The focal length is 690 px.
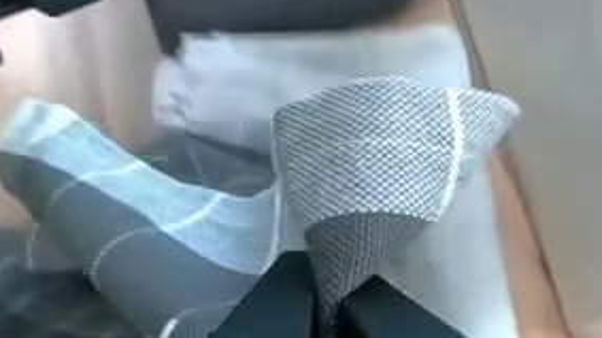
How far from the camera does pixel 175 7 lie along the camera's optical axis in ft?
1.346

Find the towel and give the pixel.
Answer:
[364, 186]

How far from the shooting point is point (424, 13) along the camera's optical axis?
0.449 m

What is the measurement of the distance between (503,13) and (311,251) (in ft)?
1.112

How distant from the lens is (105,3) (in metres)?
0.434

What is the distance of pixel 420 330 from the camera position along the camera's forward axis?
0.076 meters

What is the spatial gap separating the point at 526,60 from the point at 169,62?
204 mm

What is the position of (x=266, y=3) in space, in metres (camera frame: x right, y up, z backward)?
(-0.021, 0.101, -0.418)

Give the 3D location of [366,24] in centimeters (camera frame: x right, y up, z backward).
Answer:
(4.1, 9.2, -44.0)

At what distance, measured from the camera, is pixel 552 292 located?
1.265 ft

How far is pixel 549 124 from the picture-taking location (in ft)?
1.213

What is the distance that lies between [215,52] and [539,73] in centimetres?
18.0

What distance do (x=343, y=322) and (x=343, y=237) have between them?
14 mm

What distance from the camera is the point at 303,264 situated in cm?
9.7

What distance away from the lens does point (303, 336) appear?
0.244 feet
